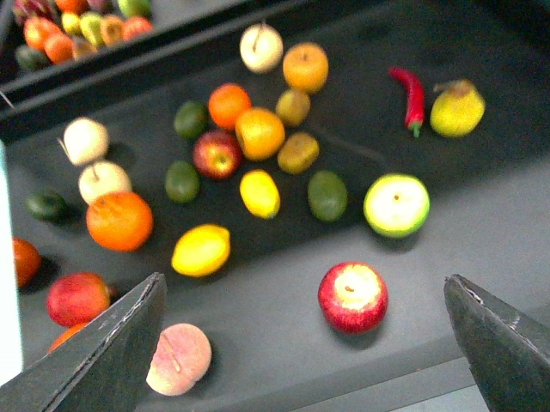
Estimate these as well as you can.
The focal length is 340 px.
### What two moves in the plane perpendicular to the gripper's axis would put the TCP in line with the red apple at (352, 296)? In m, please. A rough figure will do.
Right by 0.08 meters, down by 0.22 meters.

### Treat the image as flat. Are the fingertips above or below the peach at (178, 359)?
Above.

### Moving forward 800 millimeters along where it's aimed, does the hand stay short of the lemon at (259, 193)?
Nope.

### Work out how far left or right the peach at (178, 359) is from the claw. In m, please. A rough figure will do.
Left by 0.13 meters.

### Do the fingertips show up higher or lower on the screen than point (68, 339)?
Higher.

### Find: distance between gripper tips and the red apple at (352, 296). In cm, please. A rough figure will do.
~33 centimeters.

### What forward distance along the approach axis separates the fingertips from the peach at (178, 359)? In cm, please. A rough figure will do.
~19 centimeters.

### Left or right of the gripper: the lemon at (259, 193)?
Left.

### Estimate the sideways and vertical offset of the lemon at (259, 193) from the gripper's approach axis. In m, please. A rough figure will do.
Left by 0.03 meters, down by 0.18 meters.

